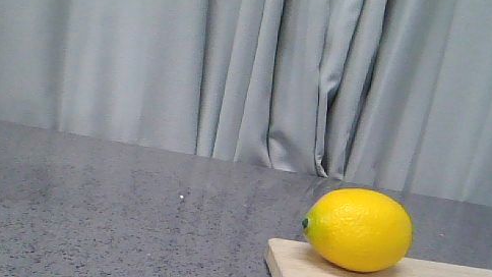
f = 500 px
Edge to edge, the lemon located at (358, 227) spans 78 millimetres.
